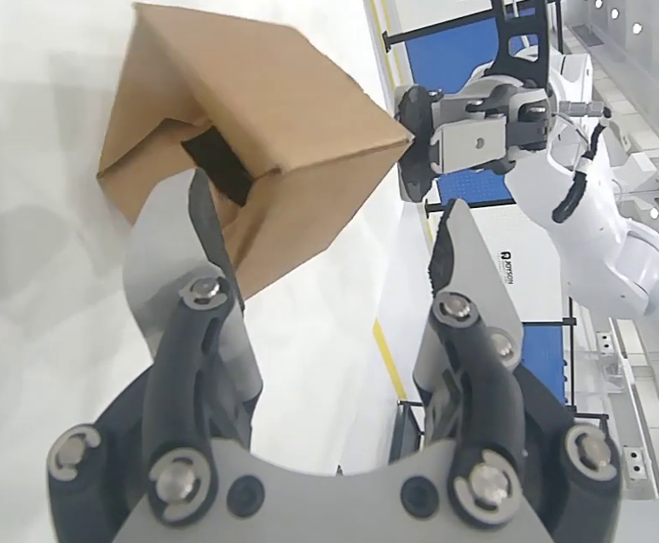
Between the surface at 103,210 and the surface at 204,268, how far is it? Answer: 4.2 in.
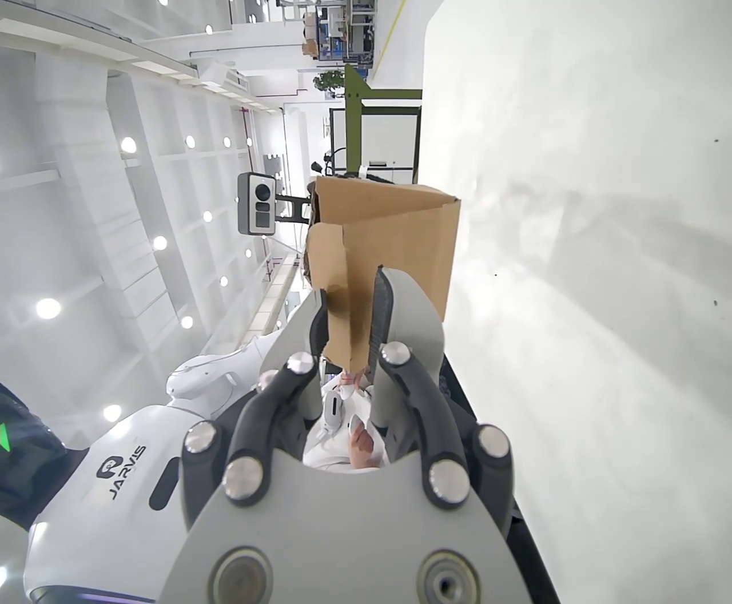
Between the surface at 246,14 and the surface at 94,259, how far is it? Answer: 216.6 in.
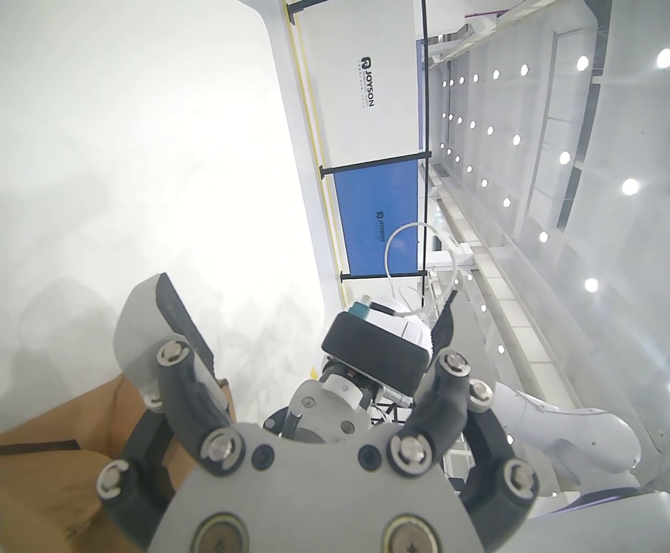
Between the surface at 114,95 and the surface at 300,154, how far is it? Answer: 92.2 in.
